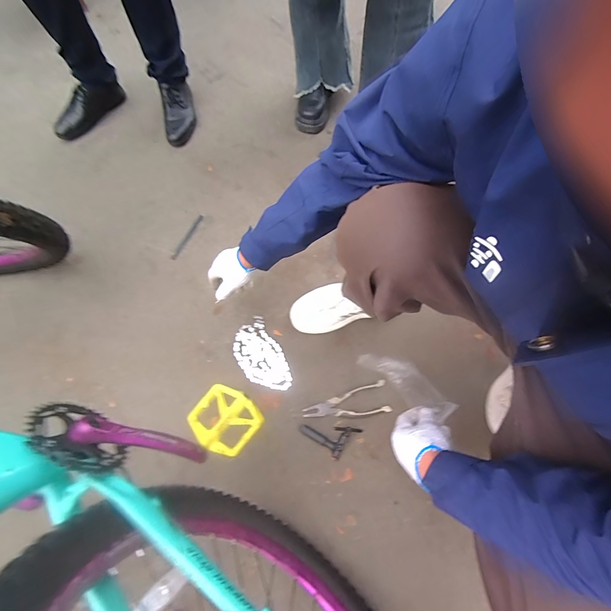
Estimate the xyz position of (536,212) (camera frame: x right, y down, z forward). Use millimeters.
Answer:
(149, -60, 209)

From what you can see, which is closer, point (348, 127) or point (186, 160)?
point (348, 127)

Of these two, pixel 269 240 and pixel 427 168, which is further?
pixel 269 240

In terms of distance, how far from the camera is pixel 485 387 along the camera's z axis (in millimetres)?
754

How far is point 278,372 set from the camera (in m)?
0.769

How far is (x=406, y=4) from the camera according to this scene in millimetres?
696

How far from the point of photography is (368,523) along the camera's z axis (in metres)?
0.662

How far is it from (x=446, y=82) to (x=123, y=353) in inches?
33.04

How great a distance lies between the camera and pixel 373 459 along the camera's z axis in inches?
27.53

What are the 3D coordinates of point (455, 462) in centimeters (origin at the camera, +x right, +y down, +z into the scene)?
(19.1, 20.0, 41.3)

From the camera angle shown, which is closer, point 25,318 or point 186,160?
point 25,318

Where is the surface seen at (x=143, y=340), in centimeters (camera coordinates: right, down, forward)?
(-40.6, 8.8, 81.4)

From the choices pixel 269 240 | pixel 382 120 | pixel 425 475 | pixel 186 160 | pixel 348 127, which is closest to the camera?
pixel 382 120

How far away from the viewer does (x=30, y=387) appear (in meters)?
0.763

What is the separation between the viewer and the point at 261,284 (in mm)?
852

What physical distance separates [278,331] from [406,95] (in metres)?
0.608

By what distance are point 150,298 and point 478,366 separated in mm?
832

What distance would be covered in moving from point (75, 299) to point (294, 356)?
1.902ft

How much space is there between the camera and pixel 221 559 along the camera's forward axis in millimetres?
646

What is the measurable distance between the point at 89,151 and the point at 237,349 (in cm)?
82.3

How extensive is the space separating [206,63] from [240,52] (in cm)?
12.7

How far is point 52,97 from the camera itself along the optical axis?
48.42 inches

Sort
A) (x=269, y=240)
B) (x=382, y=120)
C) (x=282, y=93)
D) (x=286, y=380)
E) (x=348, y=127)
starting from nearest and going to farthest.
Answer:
1. (x=382, y=120)
2. (x=348, y=127)
3. (x=269, y=240)
4. (x=286, y=380)
5. (x=282, y=93)
